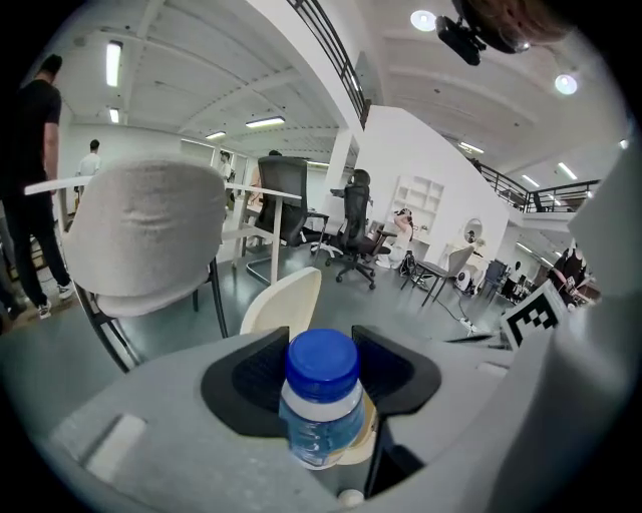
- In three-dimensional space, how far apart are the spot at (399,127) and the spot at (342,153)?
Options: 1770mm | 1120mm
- 1770mm
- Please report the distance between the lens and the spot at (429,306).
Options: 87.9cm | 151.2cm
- 151.2cm
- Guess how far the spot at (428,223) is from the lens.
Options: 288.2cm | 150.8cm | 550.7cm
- 288.2cm
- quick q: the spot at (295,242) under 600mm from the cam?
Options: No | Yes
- No
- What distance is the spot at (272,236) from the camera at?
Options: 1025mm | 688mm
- 1025mm
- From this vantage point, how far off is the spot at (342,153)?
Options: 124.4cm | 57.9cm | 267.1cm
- 267.1cm
